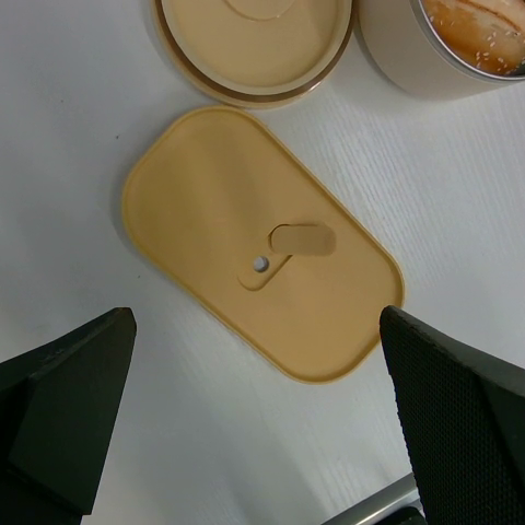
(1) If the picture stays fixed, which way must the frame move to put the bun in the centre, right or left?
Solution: right
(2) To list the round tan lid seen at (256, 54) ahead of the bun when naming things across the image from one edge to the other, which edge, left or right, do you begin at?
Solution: left
